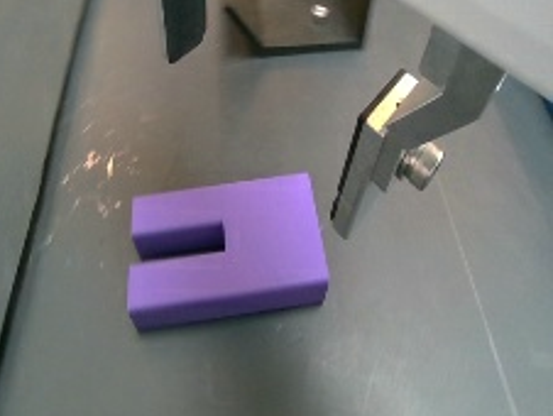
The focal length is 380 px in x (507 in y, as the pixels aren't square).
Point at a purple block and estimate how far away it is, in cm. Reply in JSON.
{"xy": [263, 241], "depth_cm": 20.0}
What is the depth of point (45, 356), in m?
0.198
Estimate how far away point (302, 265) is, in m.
0.192
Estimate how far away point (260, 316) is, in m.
0.202
